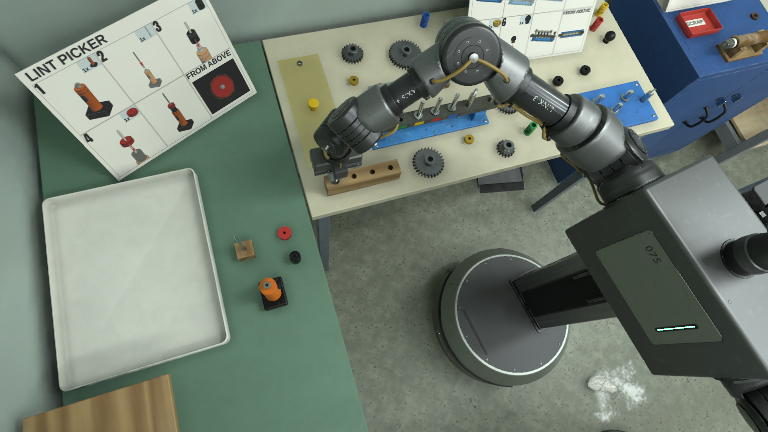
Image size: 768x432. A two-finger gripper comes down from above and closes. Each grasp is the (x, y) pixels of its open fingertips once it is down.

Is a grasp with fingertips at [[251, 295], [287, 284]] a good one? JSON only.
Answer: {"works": true}

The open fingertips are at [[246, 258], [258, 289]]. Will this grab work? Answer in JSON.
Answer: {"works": false, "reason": "finger_hits_object"}

